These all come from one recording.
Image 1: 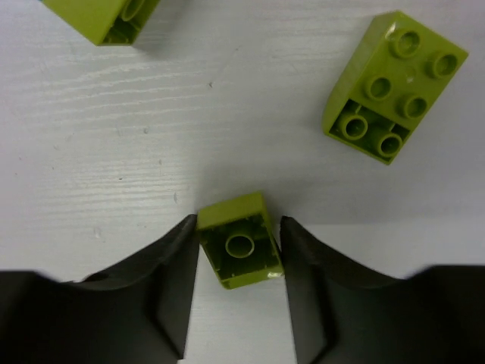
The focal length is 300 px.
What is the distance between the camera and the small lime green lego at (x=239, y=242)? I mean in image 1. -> 14.0 cm
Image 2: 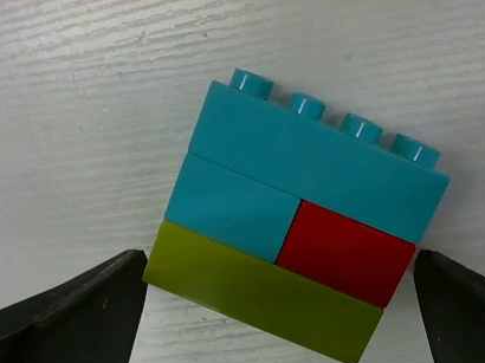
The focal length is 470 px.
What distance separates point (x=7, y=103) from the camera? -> 15.8 cm
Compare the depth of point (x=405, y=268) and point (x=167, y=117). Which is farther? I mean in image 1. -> point (x=405, y=268)
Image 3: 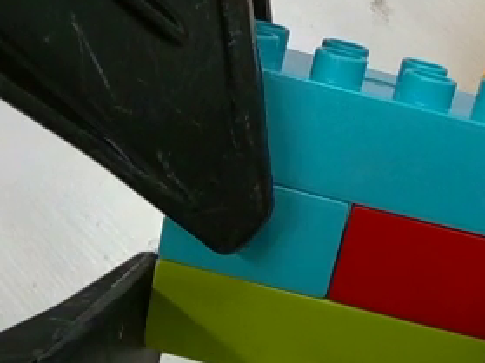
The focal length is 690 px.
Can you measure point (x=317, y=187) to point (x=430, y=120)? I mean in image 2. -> 4.7 cm
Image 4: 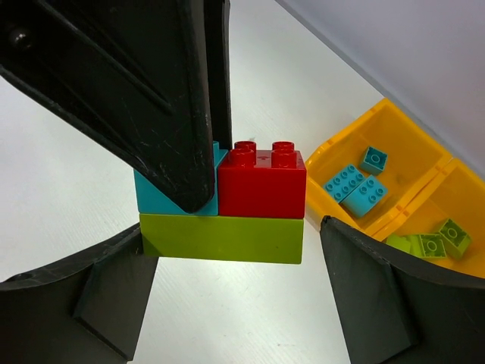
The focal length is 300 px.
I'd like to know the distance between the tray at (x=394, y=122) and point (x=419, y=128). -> 3.1 cm
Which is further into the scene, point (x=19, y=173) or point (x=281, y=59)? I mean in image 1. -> point (x=19, y=173)
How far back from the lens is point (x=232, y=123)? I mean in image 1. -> 13.3 cm
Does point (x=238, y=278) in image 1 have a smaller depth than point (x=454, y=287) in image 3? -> nope
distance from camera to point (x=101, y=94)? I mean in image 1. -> 12.7 cm
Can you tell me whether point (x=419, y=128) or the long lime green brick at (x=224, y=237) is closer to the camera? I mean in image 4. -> the long lime green brick at (x=224, y=237)
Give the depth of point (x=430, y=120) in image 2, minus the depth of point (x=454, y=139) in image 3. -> 2.6 cm
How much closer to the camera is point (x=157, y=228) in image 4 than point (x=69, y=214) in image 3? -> 27.4 cm
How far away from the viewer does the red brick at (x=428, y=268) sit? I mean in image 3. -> 11.9 cm
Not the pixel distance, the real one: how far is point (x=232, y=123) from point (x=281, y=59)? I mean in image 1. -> 3.4 cm
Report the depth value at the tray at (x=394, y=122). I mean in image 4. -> 41.3 cm
